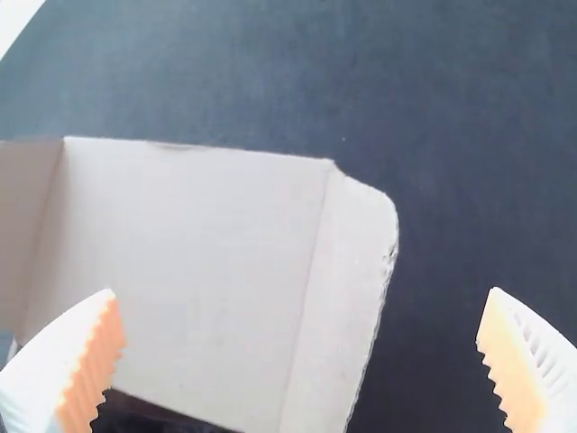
Find which of the point at <202, 244> and the point at <551, 315> lies farther from the camera. the point at <551, 315>
Taking the point at <292, 310> as the reference, how far behind it is the point at <87, 161> in depth? ~0.046 m
Give the depth of the point at <423, 168> relative to the camera. ~0.357 m
I'd like the distance from the camera to the point at <49, 216>. ~0.260 m
what depth is the point at <144, 19> at ~0.516 m
